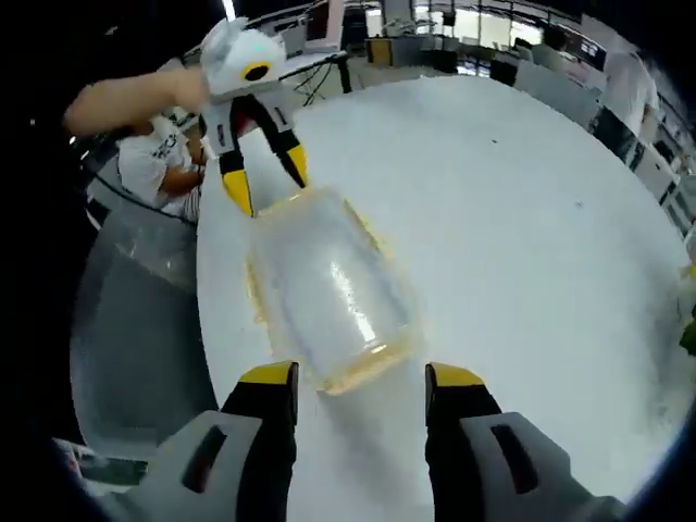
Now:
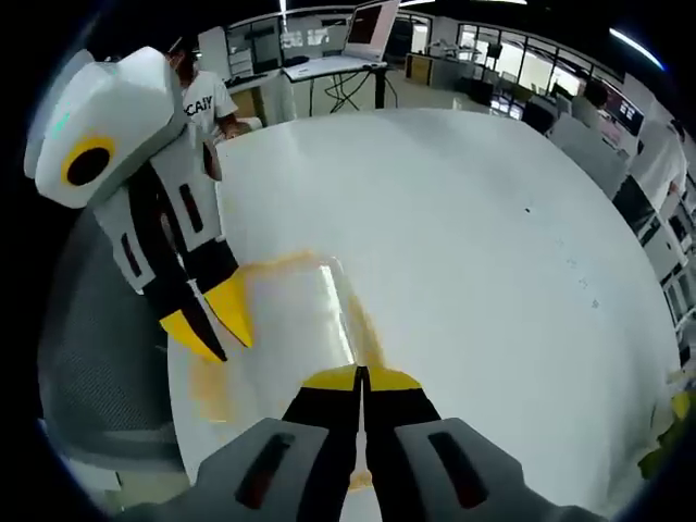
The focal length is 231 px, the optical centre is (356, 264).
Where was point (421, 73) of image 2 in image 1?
[382, 55]
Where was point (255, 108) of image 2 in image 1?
hidden
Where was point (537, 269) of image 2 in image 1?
[515, 183]
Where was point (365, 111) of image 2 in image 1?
[337, 97]
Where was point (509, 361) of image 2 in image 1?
[509, 255]
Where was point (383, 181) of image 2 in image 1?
[364, 144]
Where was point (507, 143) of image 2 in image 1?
[470, 95]
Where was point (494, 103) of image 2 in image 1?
[460, 69]
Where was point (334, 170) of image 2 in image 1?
[321, 146]
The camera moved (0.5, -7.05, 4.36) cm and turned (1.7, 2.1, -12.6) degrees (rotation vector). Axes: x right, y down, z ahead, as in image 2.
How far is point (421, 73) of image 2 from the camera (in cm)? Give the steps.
Same point in image 1: (382, 55)
Lens distortion: too large to triangulate
Depth ≈ 340.5 cm
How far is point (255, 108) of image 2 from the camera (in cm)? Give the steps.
Same point in image 1: hidden, so can't triangulate
Depth ≈ 145.2 cm
